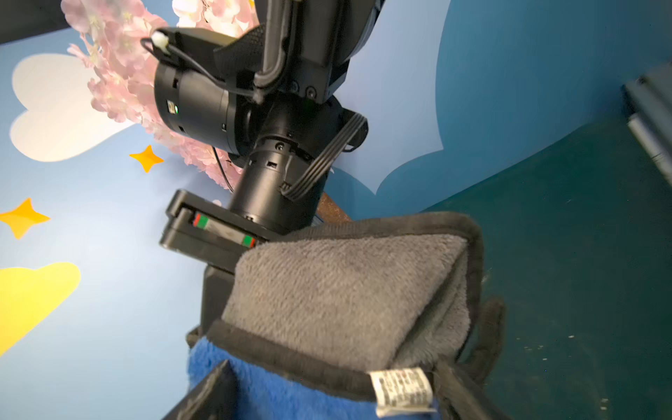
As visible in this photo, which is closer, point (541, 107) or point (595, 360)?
point (595, 360)

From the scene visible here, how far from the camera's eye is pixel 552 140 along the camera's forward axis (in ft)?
1.304

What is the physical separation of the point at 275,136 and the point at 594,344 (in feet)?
1.068

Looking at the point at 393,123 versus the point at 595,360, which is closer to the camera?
the point at 595,360

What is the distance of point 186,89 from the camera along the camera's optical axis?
152mm

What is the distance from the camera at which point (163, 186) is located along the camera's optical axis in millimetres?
580

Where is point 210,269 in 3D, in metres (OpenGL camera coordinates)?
(-0.053, -0.017, -0.102)

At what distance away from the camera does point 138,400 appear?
45.4cm

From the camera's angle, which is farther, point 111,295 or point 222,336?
point 111,295

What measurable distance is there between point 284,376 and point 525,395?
0.280m

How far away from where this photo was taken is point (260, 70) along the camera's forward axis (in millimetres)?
135

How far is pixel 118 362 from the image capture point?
1.483 ft

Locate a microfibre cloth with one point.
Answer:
(345, 291)

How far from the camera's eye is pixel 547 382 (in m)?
0.226

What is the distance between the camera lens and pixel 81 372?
42.2 centimetres

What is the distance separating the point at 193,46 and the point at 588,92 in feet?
1.689

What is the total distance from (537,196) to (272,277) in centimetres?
43.3

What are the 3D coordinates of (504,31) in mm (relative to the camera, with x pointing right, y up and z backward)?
(252, 269, -343)
